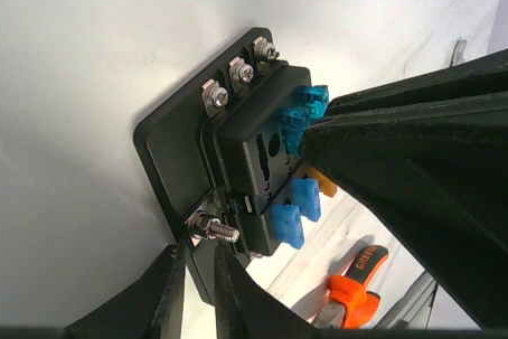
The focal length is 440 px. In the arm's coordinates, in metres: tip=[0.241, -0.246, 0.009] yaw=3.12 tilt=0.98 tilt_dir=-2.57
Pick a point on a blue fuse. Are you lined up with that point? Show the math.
Blue fuse: pixel (285, 214)
Where the gripper would land if lowered straight down: (178, 249)
Gap right in the image ≈ 0.019 m
Gap up in the image ≈ 0.015 m
Image right, in the arm's axes = (cos(yaw), sin(yaw)) = (cos(3.12), sin(3.12)) = (-1.000, 0.022)
Image up, in the arm's axes = (-sin(yaw), cos(yaw)) = (-0.022, -1.000)
Move = gap right × image right + gap up × image up = 0.019 × (-1.000, 0.022) + 0.015 × (-0.022, -1.000) = (-0.019, -0.015) m
New position = tip + move = (0.241, -0.246) + (-0.019, -0.015) = (0.222, -0.261) m
Length of the move = √((-0.019)² + (-0.015)²) = 0.024 m
Lined up (within 0.02 m)? 0.024 ≥ 0.02, so no
